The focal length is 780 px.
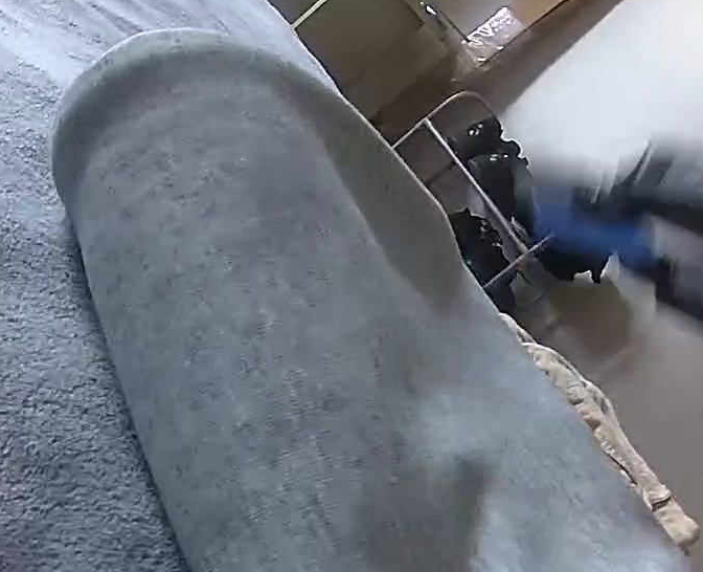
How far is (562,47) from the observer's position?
6.310 feet

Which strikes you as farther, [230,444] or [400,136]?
[400,136]

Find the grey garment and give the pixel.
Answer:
(296, 378)

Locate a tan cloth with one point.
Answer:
(610, 421)

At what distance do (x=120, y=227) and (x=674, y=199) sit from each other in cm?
19.0

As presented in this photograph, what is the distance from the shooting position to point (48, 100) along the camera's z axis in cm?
25.9

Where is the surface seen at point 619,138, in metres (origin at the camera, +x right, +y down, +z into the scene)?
(0.639, -0.377, 1.795)

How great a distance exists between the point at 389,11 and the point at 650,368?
1.040 m

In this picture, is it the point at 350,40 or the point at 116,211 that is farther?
the point at 350,40

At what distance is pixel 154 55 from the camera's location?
0.712ft

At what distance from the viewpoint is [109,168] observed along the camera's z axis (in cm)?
21.6

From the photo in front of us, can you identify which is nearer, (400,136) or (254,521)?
(254,521)

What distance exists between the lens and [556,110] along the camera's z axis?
189.6 centimetres

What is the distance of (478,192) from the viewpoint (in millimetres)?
1723

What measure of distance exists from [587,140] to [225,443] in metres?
1.803

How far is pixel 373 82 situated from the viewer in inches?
77.30

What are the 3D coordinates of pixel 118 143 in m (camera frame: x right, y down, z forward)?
(-0.065, -0.043, 0.215)

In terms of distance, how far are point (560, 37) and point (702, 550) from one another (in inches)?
51.37

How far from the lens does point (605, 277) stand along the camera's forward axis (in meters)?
1.738
